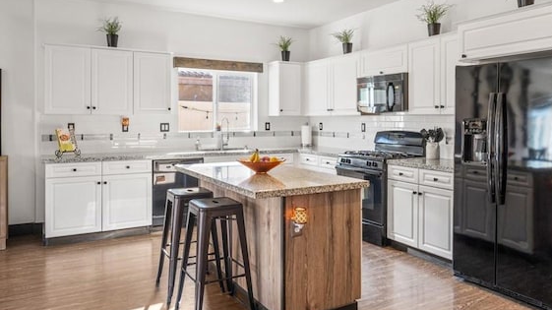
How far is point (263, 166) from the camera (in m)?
3.222
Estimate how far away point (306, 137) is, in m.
6.648
